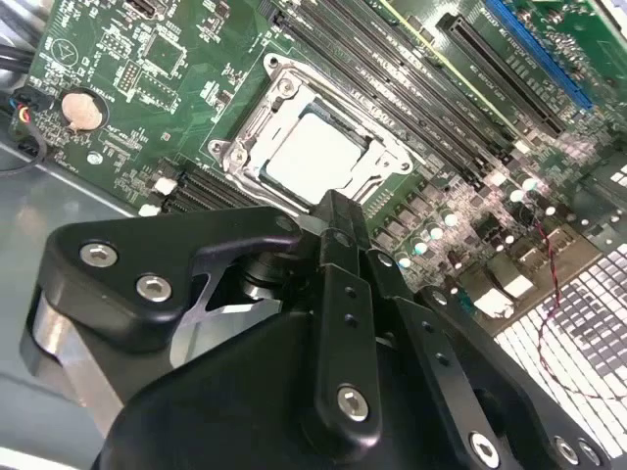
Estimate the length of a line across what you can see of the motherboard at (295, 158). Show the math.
Physical size: about 33.2 cm
Edge pixels: (54, 158), (619, 158)
Size in pixels = 619 - 54 = 565 px
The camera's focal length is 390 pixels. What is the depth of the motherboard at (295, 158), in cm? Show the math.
Distance from the camera = focal length * physical size / size in pixels = 390 * 33.2 / 565 = 22.9 cm
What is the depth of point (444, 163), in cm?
23.1
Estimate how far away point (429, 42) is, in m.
0.19
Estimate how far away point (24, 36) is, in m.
0.20
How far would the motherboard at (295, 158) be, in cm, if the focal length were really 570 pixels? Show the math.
Distance from the camera = focal length * physical size / size in pixels = 570 * 33.2 / 565 = 33.5 cm
